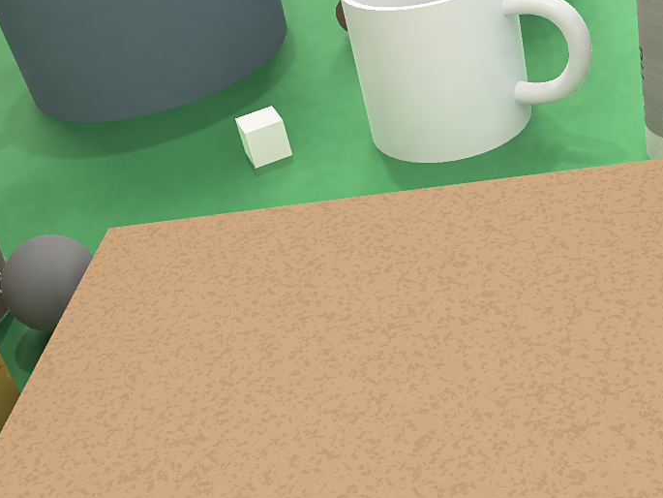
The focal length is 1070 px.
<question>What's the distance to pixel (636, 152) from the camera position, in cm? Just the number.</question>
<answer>46.1</answer>
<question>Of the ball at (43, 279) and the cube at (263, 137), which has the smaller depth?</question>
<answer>ball</answer>
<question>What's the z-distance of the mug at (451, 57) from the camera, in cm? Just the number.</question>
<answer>46.2</answer>
